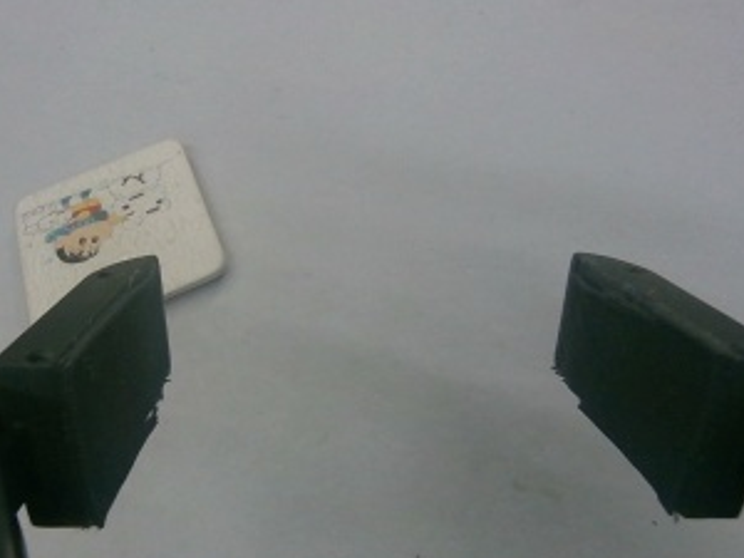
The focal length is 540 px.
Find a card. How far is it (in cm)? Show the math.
Location: (122, 212)
Edges: (24, 275), (204, 204)
Span in the image = sqrt((204 - 24)**2 + (275 - 204)**2) = 193 px
True span ~ 5.7 cm
Distance from the camera = focal length * true span / span in the image = 540 * 5.7 / 193 = 15.9 cm
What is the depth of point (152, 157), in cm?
17.5
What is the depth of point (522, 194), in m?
0.158
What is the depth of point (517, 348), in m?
0.135
